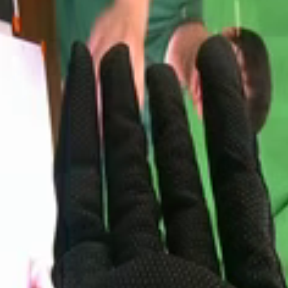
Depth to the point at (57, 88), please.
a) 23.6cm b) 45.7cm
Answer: b)
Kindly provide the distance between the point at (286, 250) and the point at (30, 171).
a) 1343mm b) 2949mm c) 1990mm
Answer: a)
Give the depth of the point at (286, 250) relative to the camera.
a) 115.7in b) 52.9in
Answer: b)
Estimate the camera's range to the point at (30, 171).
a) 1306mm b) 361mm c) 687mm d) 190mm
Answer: b)
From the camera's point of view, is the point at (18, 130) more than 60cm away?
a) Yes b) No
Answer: b)
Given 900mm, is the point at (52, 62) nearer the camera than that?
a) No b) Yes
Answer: b)
